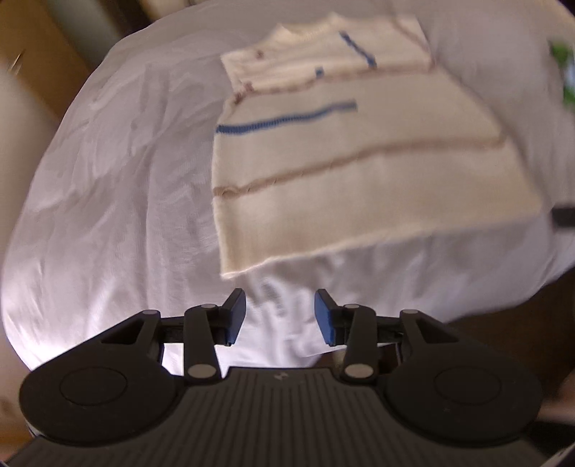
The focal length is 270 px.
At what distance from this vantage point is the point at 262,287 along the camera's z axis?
291 millimetres

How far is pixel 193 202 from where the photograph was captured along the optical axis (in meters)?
0.36

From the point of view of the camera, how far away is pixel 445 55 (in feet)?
1.31

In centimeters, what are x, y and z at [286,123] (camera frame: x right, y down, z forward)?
(0.6, -16.1, 38.3)

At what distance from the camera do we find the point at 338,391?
5.4cm

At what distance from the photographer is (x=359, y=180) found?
30.9 cm

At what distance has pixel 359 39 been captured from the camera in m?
0.47

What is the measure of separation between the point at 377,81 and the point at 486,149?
0.730 feet

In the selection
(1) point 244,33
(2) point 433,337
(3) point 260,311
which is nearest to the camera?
(2) point 433,337

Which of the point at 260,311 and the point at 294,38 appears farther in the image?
the point at 294,38

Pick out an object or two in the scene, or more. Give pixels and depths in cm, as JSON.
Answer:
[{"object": "cream knit sweater", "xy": [345, 169], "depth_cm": 32.0}]

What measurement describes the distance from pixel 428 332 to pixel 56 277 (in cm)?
55.1

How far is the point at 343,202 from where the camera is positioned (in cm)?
30.5

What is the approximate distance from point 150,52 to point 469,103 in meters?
0.85

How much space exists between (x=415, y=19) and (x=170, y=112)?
2.016 ft

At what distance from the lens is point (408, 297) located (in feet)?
0.89

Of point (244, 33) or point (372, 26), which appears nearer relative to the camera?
point (372, 26)

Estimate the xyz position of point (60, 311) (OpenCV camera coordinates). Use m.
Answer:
(-0.386, 0.143, 0.330)
